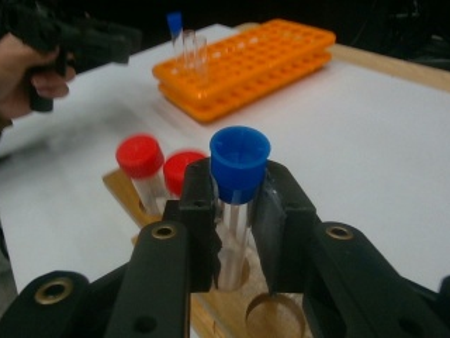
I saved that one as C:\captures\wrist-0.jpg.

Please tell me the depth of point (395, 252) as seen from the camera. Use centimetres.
23.7 centimetres.
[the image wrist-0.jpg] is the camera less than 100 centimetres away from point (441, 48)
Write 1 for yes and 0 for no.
0
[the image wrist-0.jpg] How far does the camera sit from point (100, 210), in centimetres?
29.2 centimetres.
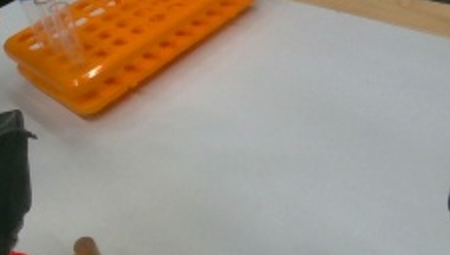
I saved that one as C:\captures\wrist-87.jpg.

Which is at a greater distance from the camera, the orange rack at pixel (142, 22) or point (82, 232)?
The orange rack at pixel (142, 22).
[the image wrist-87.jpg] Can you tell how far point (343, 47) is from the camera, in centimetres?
40.3 centimetres.
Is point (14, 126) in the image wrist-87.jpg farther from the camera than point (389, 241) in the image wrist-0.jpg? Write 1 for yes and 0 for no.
0
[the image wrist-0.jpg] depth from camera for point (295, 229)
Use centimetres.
7.6 centimetres.
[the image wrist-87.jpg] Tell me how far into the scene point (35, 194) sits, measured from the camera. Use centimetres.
31.1 centimetres.
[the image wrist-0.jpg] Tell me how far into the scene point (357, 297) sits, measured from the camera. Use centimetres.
5.2 centimetres.
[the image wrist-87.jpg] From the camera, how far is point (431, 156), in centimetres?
30.0 centimetres.
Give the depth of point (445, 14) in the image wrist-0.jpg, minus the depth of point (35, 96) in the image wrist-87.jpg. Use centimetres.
133.3 centimetres.
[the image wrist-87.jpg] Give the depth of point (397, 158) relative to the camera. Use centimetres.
30.3 centimetres.
